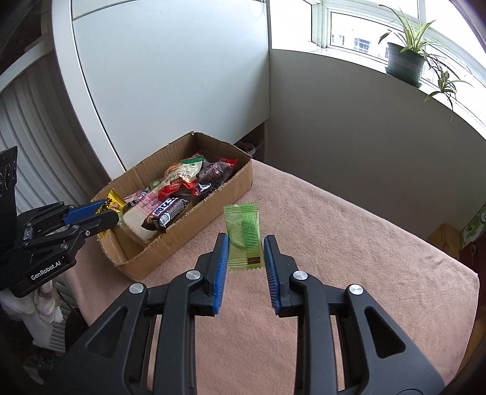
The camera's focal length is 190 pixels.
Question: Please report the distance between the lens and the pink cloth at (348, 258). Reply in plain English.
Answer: 0.224 m from the camera.

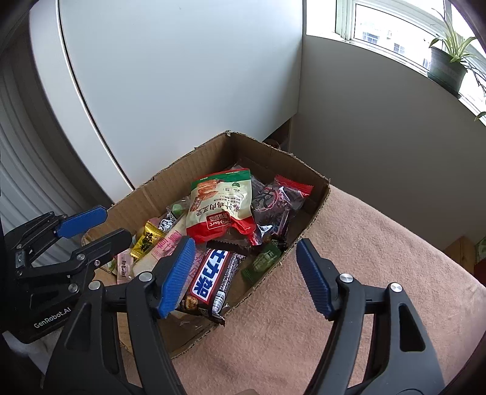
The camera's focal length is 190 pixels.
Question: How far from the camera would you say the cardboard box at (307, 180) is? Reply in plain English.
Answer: Roughly 0.212 m from the viewpoint.

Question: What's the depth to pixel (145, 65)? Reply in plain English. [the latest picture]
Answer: I'd say 0.187 m.

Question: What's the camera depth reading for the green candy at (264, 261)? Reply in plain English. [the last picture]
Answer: Somewhere near 0.193 m.

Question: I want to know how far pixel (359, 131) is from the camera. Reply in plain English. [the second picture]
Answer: The camera is 0.547 m from pixel (359, 131).

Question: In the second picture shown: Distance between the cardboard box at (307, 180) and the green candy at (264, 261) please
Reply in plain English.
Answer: Straight line: 0.106 m.

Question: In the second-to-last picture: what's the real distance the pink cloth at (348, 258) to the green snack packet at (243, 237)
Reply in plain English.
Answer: The distance is about 0.194 m.

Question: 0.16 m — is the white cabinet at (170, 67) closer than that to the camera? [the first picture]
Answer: Nope

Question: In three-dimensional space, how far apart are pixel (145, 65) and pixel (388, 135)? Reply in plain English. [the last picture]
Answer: I get 0.688 m.

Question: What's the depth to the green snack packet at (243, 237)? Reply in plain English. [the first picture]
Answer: Approximately 0.121 m.

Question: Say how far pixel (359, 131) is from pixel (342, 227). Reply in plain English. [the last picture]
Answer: approx 0.501 m

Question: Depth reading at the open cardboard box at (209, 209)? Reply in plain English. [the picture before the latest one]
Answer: Looks like 0.255 m.

